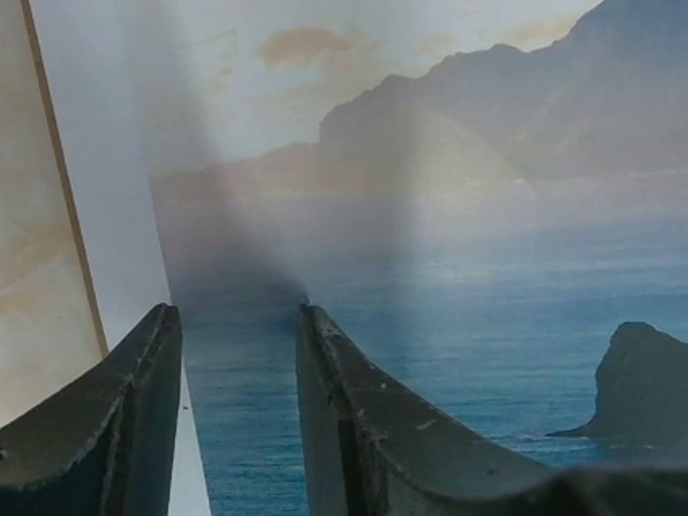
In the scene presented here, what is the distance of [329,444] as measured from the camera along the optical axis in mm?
101

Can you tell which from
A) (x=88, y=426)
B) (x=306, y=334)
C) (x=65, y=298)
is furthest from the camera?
(x=65, y=298)

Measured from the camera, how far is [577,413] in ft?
0.53

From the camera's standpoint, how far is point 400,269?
151 millimetres

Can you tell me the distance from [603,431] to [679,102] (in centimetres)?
7.1

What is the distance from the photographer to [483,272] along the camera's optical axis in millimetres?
151

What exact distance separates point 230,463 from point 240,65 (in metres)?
0.09

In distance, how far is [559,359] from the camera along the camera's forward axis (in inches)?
6.18

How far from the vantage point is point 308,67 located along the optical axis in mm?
138

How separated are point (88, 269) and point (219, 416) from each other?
0.152ft

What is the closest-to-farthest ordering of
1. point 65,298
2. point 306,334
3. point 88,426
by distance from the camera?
point 88,426 < point 306,334 < point 65,298

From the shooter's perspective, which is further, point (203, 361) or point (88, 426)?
point (203, 361)

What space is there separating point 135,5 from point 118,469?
95 mm

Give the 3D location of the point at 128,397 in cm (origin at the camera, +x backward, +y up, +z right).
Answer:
(-9.3, -1.9, -3.0)

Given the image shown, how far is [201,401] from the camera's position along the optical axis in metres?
0.16

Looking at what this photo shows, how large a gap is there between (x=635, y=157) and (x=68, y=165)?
11.5 cm

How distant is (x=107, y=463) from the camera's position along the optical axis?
0.240ft

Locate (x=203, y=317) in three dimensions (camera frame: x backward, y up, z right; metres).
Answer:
(-0.155, -0.013, -0.032)

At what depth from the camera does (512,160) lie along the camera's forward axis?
14.4 cm

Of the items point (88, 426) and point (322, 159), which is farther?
point (322, 159)

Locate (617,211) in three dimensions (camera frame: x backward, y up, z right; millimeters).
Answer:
(-147, 9, 53)

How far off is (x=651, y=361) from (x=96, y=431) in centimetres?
12.0

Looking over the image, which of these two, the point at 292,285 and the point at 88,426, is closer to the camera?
the point at 88,426
